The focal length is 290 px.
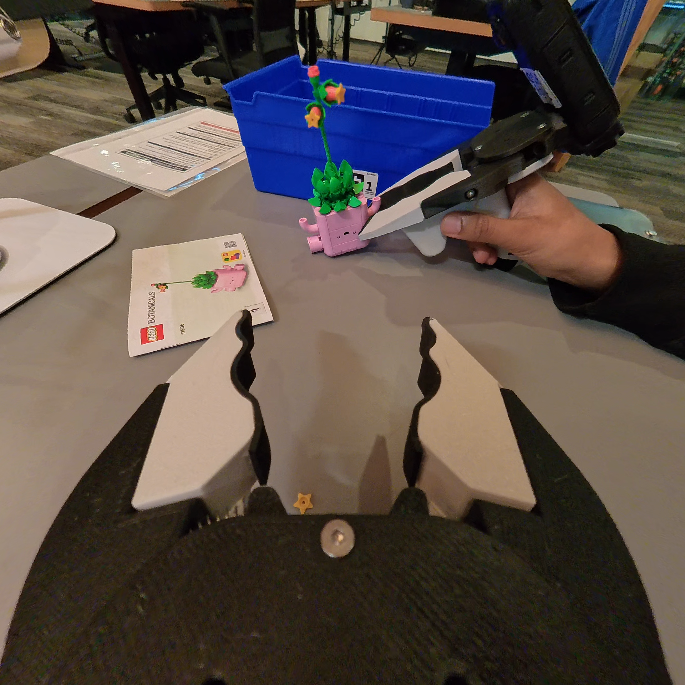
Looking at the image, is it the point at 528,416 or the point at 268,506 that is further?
the point at 528,416

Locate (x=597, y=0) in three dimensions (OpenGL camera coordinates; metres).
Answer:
(1.087, 1.459, -1.225)

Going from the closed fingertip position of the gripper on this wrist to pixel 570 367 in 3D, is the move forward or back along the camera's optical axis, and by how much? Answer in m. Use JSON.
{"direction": "forward", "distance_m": 0.075}

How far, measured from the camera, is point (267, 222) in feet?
1.065

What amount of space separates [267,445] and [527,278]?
0.299 m

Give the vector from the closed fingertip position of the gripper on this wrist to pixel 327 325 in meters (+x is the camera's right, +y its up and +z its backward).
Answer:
(-0.013, 0.000, -0.085)

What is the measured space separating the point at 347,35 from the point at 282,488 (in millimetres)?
5124

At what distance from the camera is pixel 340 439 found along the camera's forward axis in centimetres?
18.0

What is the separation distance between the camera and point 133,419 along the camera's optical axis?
78 millimetres

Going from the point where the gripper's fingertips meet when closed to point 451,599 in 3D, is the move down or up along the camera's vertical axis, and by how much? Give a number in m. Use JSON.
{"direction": "down", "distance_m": 0.053}

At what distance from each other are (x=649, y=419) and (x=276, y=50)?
2.366 metres

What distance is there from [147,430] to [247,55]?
246.8 centimetres

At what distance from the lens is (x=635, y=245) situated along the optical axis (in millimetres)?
237

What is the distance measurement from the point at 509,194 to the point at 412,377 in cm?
17.6

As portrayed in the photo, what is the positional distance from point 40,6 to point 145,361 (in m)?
0.294

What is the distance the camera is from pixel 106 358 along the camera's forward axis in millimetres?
204

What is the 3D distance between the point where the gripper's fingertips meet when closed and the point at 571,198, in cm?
45.3

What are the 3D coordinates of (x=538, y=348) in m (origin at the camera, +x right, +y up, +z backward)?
(0.161, -0.005, -0.237)

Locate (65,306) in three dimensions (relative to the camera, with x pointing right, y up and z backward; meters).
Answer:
(-0.222, 0.029, -0.230)

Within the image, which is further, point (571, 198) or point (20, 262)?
point (571, 198)

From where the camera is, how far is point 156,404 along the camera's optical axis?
82 mm

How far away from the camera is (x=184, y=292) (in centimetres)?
24.3

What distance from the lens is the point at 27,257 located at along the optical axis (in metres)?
0.257

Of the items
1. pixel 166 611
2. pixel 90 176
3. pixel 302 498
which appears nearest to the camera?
pixel 166 611

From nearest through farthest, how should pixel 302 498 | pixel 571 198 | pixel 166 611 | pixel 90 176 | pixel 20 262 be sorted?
1. pixel 166 611
2. pixel 302 498
3. pixel 20 262
4. pixel 90 176
5. pixel 571 198

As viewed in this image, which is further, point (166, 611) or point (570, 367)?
point (570, 367)

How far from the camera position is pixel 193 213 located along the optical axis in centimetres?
32.6
